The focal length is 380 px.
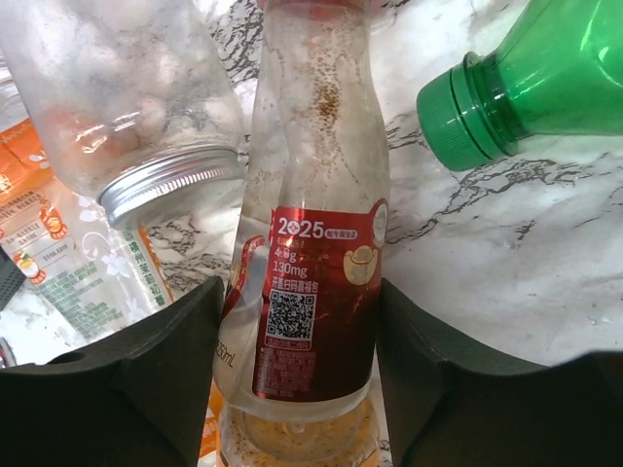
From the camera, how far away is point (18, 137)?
0.522 ft

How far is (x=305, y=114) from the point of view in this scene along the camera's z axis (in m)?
0.110

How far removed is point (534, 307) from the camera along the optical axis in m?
0.133

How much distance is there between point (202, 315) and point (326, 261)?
1.61 inches

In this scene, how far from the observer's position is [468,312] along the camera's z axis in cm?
14.3

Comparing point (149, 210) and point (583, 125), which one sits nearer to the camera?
point (583, 125)

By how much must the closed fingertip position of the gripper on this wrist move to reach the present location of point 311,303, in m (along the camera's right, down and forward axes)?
(0.006, -0.001, -0.041)

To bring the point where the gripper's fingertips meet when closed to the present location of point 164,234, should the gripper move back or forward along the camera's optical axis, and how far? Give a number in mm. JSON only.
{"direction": "forward", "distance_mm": 58}

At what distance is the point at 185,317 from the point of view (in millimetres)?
101

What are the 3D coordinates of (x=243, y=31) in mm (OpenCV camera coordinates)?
(-30, -88, 161)

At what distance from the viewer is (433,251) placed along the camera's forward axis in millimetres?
145

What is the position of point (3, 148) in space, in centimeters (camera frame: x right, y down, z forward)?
(-13.2, -3.8, 15.9)

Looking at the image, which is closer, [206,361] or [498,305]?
[206,361]

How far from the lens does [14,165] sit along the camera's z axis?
0.160m

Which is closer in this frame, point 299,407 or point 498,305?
point 299,407

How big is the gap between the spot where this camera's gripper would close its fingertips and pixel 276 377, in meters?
0.045

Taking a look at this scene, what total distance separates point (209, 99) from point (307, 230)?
0.338 ft

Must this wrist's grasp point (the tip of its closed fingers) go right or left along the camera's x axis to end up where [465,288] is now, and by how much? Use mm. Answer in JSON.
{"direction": "right", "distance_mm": 63}

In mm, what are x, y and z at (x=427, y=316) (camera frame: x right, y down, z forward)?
(30, 21, 102)

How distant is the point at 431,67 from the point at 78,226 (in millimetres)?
158

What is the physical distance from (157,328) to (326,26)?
97mm

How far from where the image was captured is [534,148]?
12.3cm

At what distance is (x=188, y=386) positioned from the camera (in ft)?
0.332

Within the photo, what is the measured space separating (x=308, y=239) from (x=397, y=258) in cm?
5.7

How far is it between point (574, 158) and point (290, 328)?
0.103m
